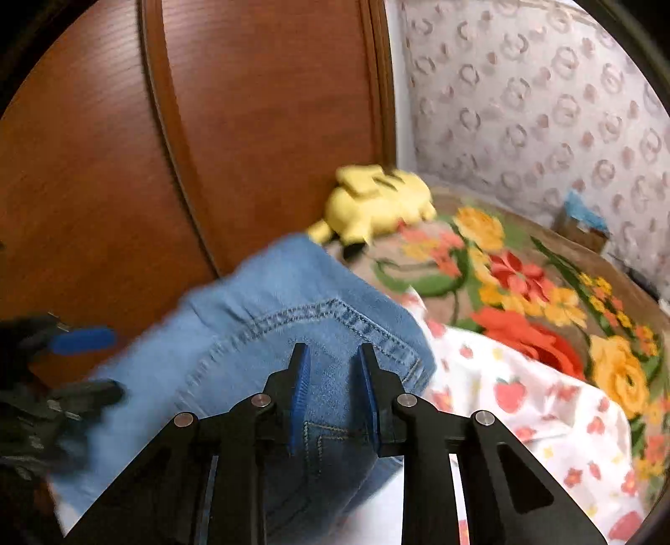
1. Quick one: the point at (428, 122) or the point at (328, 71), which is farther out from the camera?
point at (428, 122)
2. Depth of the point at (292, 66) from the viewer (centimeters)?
45.7
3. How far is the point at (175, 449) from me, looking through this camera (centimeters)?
5.2
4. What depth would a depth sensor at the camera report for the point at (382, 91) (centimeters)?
67.7
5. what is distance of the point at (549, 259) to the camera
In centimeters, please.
65.4
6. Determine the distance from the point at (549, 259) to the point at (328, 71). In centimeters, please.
91.0
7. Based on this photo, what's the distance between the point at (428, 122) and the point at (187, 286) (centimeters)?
171.7
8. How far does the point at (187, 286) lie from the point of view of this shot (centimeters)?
55.4
